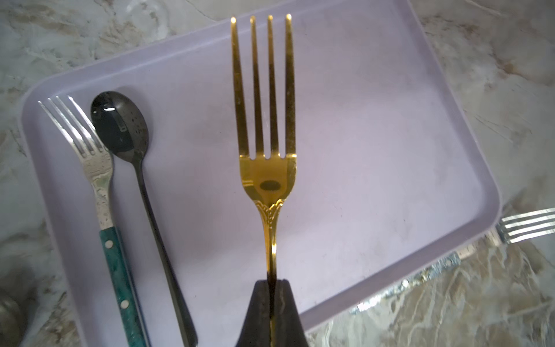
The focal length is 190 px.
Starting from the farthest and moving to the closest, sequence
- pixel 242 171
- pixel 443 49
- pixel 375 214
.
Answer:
pixel 443 49 → pixel 375 214 → pixel 242 171

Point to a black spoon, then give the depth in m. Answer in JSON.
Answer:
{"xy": [120, 125], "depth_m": 0.153}

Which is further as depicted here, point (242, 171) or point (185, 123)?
point (185, 123)

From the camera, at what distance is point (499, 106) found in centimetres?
21.3

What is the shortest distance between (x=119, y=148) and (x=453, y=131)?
1.032ft

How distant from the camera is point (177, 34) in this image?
0.179 metres

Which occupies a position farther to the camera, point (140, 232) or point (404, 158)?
point (404, 158)

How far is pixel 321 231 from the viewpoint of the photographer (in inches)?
7.00

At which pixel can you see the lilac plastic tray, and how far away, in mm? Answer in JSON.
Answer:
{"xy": [375, 150], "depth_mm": 191}

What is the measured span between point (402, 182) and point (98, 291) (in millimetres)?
282

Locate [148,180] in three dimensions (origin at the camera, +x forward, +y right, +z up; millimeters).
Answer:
(169, -110, -1)

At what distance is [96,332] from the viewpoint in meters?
0.153

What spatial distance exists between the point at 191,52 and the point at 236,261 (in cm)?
18.6

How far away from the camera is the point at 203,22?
0.191 m

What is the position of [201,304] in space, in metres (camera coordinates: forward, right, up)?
(0.162, -0.062, -0.098)

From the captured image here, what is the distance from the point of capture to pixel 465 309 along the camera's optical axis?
0.185 meters

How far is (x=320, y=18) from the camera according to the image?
0.660 feet

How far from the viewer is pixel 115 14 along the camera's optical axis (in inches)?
7.24

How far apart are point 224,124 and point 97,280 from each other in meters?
0.160
